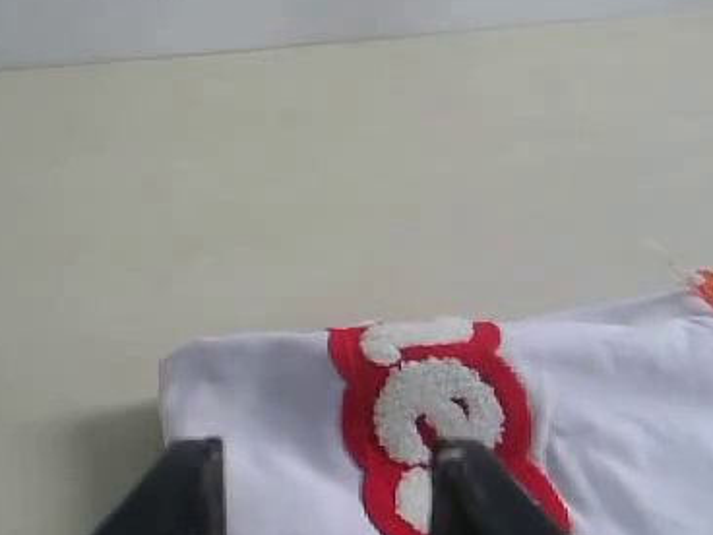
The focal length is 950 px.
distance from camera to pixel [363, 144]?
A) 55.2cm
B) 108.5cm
A
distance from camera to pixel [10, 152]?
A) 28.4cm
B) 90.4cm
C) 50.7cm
C
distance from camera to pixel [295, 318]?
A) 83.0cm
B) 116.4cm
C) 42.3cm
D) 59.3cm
C
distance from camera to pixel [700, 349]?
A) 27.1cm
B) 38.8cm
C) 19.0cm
B
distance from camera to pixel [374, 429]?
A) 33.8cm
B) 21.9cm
A
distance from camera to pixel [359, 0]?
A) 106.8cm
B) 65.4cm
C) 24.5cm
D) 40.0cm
B
